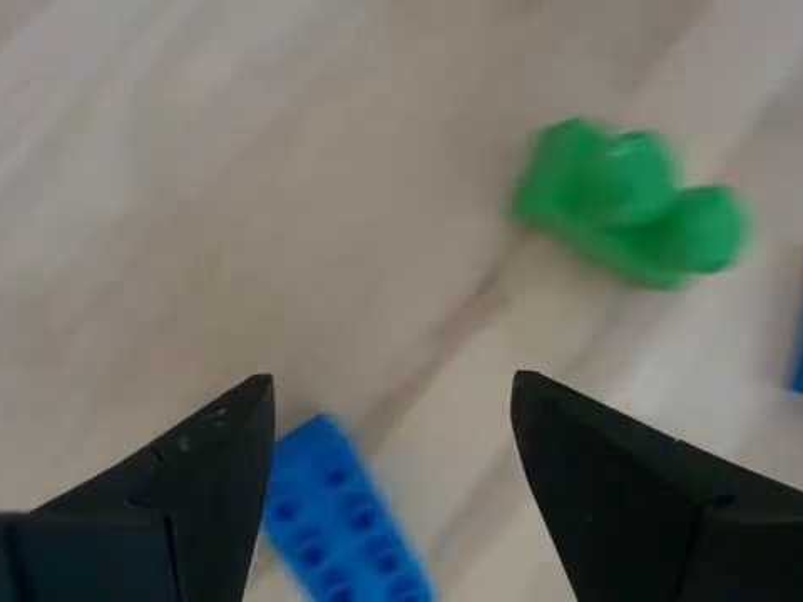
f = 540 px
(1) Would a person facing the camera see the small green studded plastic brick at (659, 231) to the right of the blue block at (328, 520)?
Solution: no
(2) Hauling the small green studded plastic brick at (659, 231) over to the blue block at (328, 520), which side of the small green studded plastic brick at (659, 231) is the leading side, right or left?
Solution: left
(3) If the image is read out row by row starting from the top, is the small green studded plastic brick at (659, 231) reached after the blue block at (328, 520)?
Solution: no
